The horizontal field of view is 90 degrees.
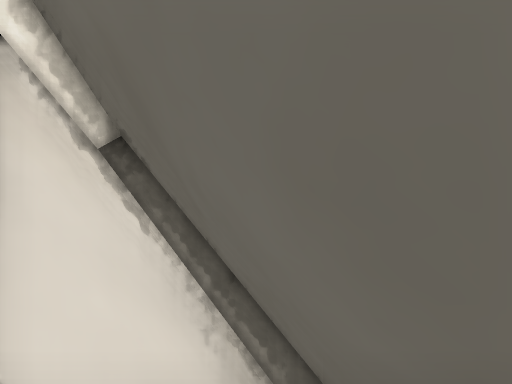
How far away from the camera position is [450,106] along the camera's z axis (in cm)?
6.9

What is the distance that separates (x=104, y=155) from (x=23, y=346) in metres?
1.302

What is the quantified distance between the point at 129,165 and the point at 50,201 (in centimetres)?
111.3

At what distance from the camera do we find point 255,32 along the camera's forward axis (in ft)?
0.361

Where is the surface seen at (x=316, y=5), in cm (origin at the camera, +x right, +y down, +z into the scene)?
(1.9, -5.9, 8.2)

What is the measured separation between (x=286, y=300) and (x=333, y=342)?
4.10 inches

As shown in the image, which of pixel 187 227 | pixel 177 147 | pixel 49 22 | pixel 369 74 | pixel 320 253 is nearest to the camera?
pixel 369 74

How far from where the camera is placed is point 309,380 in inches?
32.51

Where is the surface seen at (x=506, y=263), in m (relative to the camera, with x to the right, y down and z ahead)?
(0.082, 0.023, 0.084)

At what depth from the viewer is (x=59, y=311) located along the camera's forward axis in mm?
86

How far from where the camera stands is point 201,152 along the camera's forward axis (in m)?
0.293

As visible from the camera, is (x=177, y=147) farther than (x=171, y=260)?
No

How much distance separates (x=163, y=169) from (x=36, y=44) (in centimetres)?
58.3

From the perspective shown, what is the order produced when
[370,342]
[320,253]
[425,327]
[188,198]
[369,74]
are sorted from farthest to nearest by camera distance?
1. [188,198]
2. [370,342]
3. [320,253]
4. [425,327]
5. [369,74]

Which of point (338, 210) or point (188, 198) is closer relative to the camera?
point (338, 210)

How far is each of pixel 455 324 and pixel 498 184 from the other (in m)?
0.088

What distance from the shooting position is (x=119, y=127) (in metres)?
1.011

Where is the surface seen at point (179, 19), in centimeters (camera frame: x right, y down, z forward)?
(-4.6, -10.3, 15.3)

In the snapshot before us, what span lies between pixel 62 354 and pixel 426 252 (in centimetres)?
13.5

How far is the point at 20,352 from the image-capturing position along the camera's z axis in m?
0.062

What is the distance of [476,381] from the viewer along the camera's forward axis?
0.454 ft

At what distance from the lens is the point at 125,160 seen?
3.844ft

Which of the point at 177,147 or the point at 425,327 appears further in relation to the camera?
the point at 177,147
